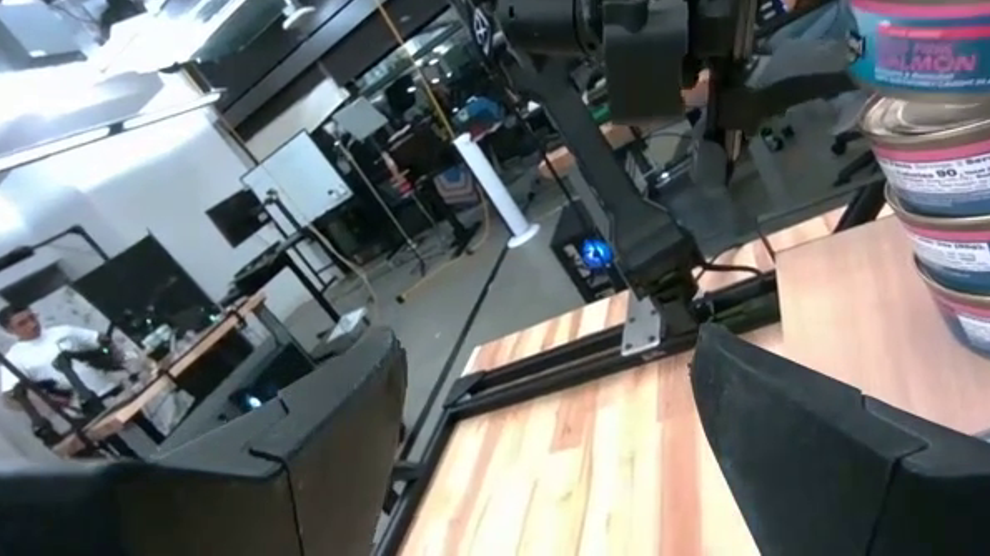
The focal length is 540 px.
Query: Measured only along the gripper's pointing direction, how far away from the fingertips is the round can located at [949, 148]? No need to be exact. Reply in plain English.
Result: Something like 11 cm.
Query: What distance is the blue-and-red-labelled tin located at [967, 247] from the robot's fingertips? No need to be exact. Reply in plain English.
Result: About 22 cm.
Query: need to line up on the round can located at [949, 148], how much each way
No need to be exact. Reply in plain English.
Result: Shift it 16 cm right and 3 cm up.
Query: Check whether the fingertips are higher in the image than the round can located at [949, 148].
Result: No.
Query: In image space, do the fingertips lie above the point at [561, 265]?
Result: No.
